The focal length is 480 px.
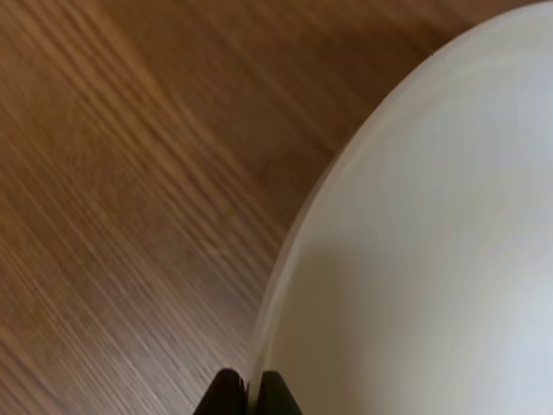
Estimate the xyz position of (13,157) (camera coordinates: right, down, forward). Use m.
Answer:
(-0.143, -0.027, 0.250)

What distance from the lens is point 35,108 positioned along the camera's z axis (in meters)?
0.246

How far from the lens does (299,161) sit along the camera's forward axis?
0.736 feet

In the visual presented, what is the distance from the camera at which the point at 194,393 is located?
0.240 meters

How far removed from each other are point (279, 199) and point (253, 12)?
8.8cm

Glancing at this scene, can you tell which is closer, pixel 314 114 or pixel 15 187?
pixel 314 114

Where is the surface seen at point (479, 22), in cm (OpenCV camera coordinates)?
(8.6, -7.9, 20.9)

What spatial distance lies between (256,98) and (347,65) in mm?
44

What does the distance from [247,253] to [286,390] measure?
0.496 ft

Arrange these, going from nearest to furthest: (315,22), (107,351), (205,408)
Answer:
(205,408) → (315,22) → (107,351)

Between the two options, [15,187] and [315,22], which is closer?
[315,22]

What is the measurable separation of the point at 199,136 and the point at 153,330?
10.3 cm

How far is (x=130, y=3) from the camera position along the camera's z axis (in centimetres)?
23.4

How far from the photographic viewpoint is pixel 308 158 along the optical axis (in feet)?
0.734

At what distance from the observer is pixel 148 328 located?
243 millimetres

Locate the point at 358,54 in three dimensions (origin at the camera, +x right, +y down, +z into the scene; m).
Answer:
(0.036, -0.068, 0.217)

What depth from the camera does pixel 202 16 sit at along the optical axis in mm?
228

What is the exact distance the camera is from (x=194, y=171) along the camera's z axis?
23.3 centimetres

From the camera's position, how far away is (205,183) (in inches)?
9.17

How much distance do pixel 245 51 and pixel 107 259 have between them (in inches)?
4.99

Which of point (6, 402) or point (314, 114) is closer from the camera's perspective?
point (314, 114)

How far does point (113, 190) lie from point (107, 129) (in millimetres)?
31

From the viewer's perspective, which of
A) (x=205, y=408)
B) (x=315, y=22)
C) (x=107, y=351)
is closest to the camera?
(x=205, y=408)
